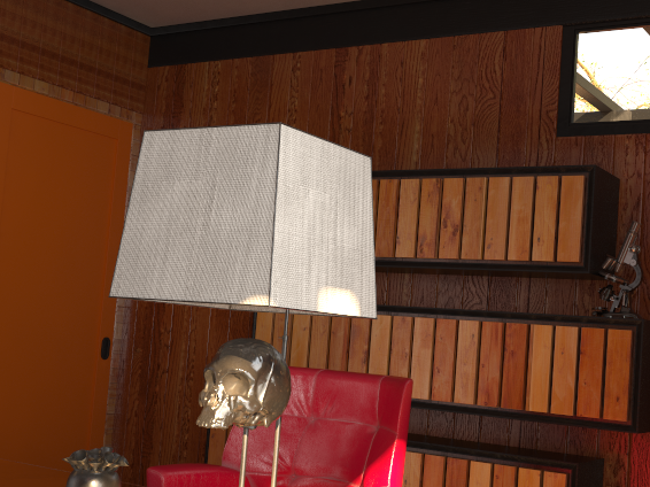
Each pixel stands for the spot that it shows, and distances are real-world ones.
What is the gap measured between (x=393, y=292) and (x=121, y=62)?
6.18ft

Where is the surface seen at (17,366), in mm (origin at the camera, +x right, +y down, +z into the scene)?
(-1395, 561, 4616)

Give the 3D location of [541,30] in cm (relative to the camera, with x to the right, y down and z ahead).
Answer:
(88, -86, 413)

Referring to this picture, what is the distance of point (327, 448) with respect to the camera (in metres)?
3.19

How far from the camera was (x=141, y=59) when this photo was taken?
524 cm

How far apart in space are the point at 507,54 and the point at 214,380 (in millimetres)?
2889

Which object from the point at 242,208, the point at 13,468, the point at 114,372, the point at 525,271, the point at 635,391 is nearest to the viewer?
the point at 242,208

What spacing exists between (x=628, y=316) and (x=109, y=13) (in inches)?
115

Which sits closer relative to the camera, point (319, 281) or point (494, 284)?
point (319, 281)

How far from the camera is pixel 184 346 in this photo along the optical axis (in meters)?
4.93

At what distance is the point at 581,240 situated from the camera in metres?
3.64

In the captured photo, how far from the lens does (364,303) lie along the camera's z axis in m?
1.69

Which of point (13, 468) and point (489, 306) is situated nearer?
point (13, 468)

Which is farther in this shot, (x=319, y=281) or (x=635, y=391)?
(x=635, y=391)

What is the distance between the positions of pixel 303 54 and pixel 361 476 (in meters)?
2.34

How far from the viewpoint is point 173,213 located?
1588 millimetres

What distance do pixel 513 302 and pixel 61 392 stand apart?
2.21 metres

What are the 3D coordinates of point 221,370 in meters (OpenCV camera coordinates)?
(-0.17, 0.20, 1.62)

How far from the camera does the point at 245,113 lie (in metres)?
4.90

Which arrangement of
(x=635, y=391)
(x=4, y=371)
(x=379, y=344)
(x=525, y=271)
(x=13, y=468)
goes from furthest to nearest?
(x=4, y=371)
(x=379, y=344)
(x=525, y=271)
(x=635, y=391)
(x=13, y=468)

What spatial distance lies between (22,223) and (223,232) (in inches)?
131

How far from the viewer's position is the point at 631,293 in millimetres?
3621

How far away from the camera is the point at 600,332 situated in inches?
139
